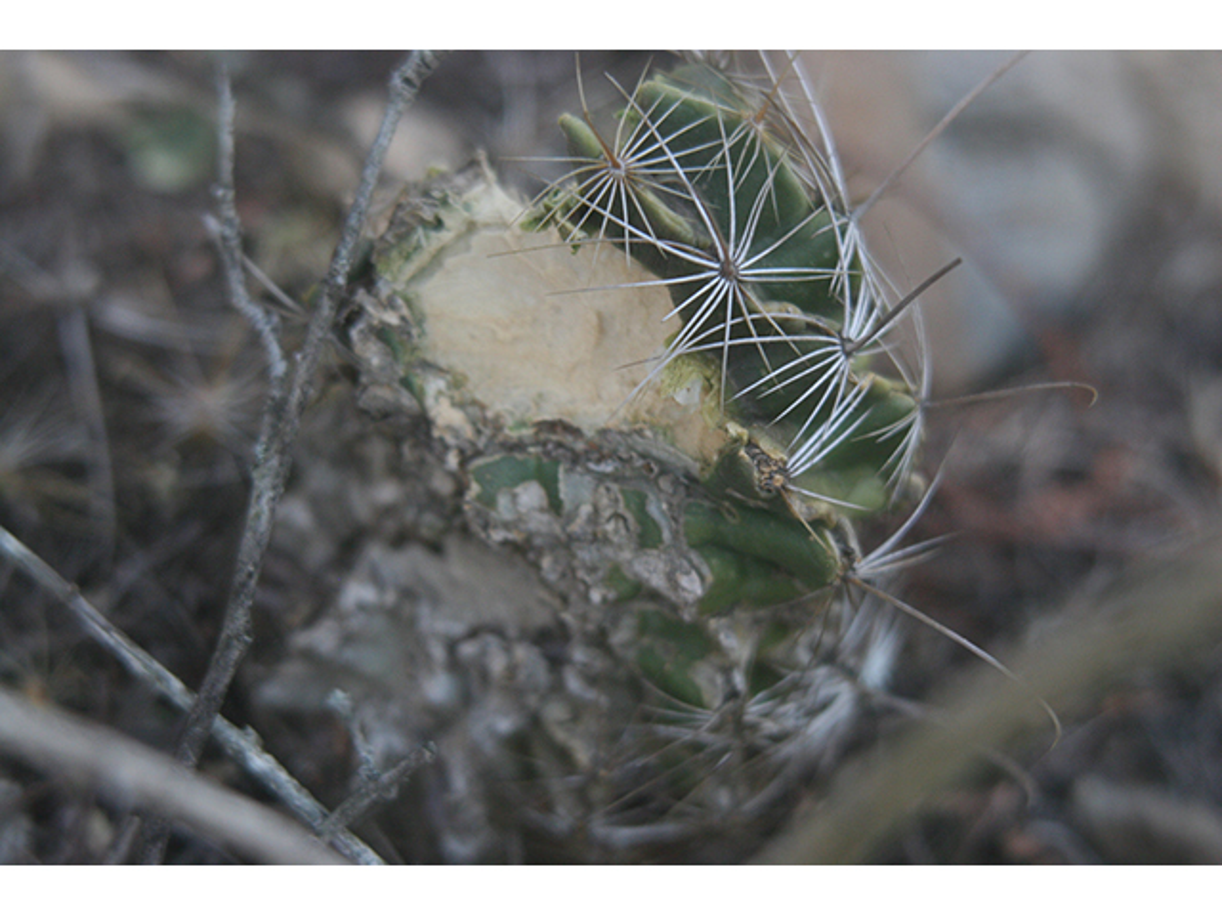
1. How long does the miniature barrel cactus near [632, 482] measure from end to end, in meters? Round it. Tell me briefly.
I'd guess 0.10 metres.
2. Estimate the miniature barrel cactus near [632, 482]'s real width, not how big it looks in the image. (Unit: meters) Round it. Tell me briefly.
0.07 metres or so.
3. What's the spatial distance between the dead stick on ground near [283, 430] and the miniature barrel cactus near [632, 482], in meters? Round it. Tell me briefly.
It comes to 0.04 metres.
